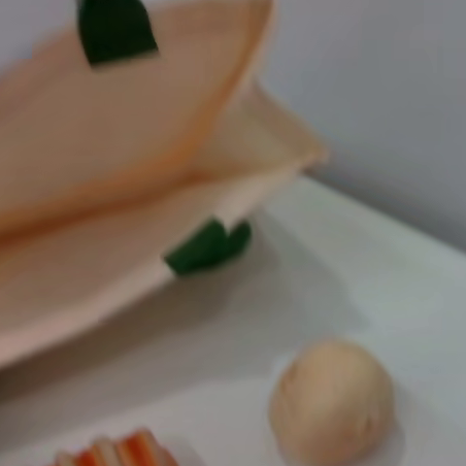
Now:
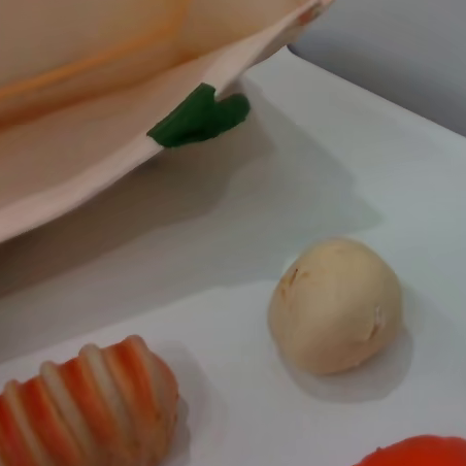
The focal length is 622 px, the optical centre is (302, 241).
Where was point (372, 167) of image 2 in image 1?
[363, 271]
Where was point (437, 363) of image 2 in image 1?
[427, 457]
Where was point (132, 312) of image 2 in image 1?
[139, 409]
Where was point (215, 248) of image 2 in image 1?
[218, 347]
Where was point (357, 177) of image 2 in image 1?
[349, 281]
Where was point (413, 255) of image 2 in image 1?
[403, 354]
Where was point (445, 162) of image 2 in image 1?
[430, 267]
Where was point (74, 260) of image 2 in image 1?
[85, 358]
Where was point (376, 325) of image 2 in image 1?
[369, 419]
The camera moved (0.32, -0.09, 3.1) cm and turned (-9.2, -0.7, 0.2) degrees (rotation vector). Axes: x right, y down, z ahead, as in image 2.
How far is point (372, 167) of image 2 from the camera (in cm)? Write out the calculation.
Same point in image 1: (363, 271)
Lens distortion: small
Without the rotation = (363, 271) rotated by (9.2, 0.7, -0.2) degrees = (371, 171)
Disparity in y = 171 - 167 = 4 px, too small to triangulate
Estimated depth ≈ 40.1 cm
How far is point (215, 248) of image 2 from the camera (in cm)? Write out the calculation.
Same point in image 1: (218, 347)
Lens distortion: small
Without the rotation = (218, 347) rotated by (9.2, 0.7, -0.2) degrees = (227, 246)
Disparity in x = 227 - 215 = 12 px
Pixels from centre = 227 - 302 = -75 px
Depth = (focal length * move right - pixels from centre * move ahead) / disparity = (622 * 0.32 - (-75) * 3.1) / 12 = (199.04 - (-232.5)) / 12 = 431.54 / 12 = 36.0 cm
